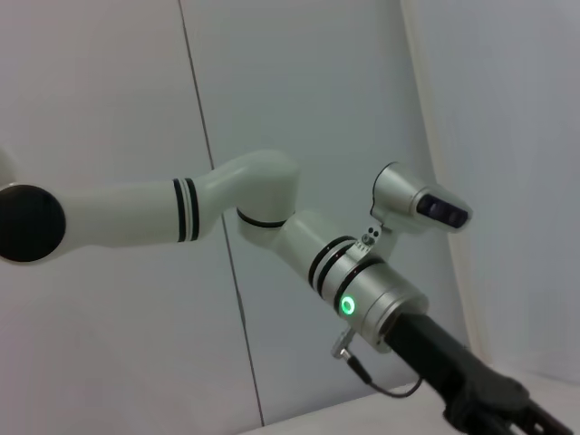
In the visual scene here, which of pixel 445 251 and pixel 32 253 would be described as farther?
pixel 445 251

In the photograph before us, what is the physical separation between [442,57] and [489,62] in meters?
0.089

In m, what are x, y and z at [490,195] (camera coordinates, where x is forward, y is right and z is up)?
(0.786, 0.277, 0.034)

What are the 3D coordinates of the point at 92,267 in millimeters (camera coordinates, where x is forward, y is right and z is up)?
(744, -274, -66)

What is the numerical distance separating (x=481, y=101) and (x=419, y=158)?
0.146m

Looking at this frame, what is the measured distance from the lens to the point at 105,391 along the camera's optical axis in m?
0.750

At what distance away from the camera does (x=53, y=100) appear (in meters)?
0.729

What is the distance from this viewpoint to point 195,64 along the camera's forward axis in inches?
30.66

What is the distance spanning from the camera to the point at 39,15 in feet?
2.379

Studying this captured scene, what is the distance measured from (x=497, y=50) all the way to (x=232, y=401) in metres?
0.608

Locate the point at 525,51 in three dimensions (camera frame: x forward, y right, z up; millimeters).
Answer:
(688, 284, 208)

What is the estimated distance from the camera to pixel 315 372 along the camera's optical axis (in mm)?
838

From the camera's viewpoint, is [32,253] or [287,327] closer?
[32,253]

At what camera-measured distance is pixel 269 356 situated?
81.6cm

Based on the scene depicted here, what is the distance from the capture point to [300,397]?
83.2cm

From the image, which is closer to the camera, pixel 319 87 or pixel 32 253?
pixel 32 253

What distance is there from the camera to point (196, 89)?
0.781 m

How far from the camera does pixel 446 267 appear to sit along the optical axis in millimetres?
888

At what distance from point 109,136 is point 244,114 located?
189mm

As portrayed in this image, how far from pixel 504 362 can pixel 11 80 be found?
797 mm

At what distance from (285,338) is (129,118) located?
38.8 cm
